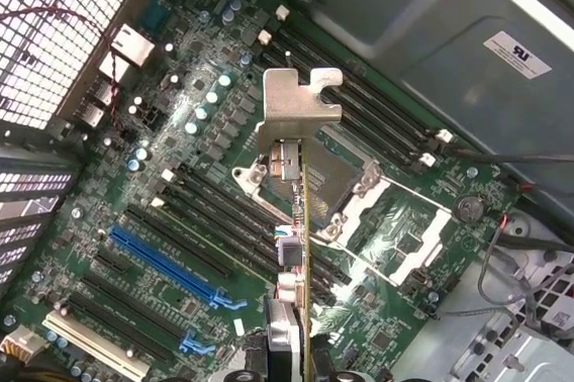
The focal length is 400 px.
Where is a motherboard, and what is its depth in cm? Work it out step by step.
Location: (147, 281)
Edges: (78, 122), (410, 341)
Apparent size = sqrt((410 - 78)^2 + (341 - 122)^2) = 398 px
Actual size: about 30.2 cm
Depth = focal length * actual size / apparent size = 400 * 30.2 / 398 = 30.4 cm
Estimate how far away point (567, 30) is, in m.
0.15
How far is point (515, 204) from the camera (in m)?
0.32
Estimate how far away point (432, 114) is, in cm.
29.5
